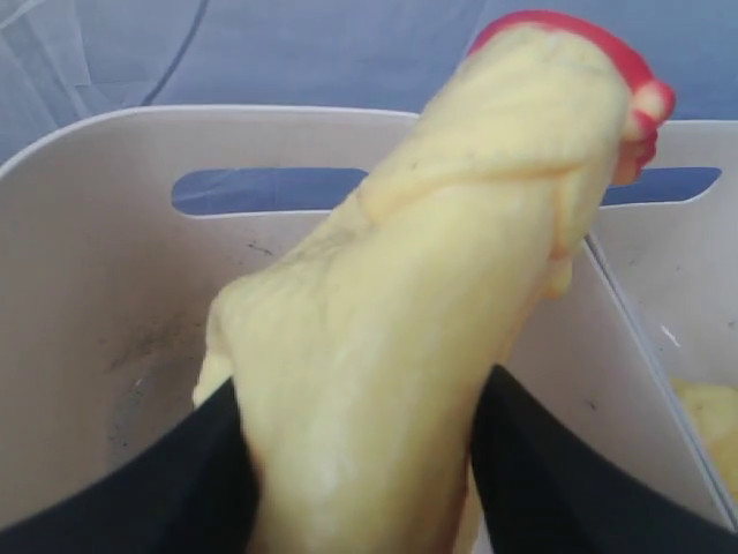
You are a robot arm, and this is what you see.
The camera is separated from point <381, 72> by 38.9 centimeters.
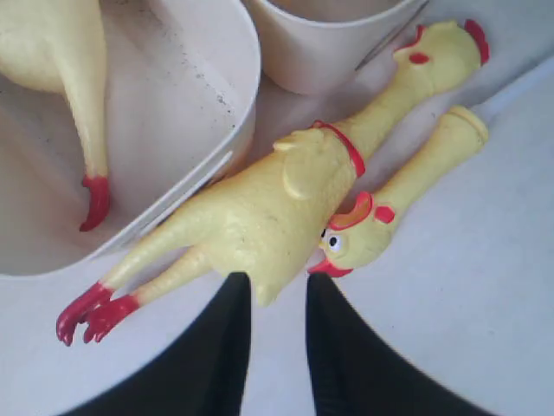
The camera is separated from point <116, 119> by 34.7 centimeters.
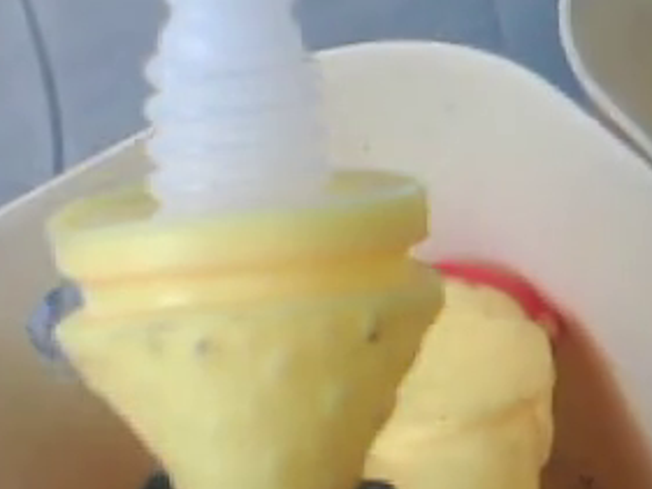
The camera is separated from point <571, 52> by 22.7 centimeters.
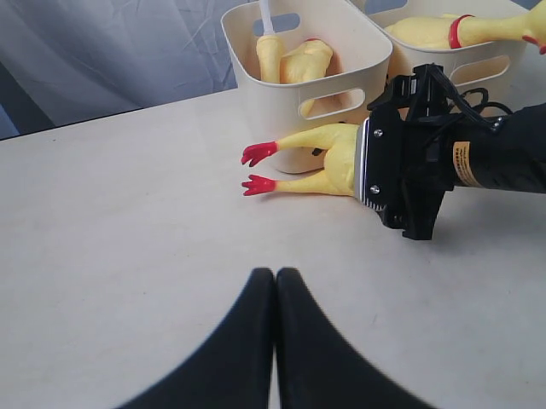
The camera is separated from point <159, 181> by 57.6 centimeters.
